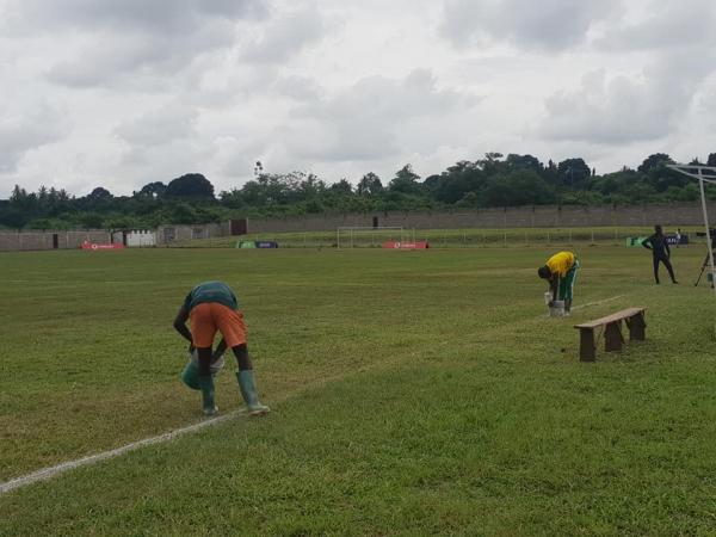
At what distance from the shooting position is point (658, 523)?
14.5 feet

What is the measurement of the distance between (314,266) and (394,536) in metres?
35.1

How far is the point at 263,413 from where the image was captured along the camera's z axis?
7.41 metres

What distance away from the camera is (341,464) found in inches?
222

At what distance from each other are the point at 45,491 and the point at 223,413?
2704mm

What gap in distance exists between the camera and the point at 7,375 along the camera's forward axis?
415 inches

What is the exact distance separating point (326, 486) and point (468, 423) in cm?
185

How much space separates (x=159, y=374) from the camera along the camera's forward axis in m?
10.4

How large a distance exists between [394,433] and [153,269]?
35.0m

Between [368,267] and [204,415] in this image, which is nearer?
[204,415]

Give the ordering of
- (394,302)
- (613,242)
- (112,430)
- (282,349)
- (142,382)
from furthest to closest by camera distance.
(613,242) → (394,302) → (282,349) → (142,382) → (112,430)

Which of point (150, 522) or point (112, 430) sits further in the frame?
point (112, 430)

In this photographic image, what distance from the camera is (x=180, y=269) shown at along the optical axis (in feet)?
128

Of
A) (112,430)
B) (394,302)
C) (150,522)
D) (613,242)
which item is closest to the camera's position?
(150,522)

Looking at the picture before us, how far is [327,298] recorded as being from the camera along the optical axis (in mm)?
20891

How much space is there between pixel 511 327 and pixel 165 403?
22.5 ft

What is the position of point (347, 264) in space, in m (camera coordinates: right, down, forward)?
(-0.55, -0.23, 41.22)

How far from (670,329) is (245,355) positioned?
760 cm

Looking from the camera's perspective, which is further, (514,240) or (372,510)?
(514,240)

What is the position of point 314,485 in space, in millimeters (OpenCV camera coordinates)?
(-301, 1496, 5230)

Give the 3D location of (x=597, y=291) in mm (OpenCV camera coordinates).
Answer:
(6600, 642, 20891)

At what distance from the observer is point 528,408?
707cm

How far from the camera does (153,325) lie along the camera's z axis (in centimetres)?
1584
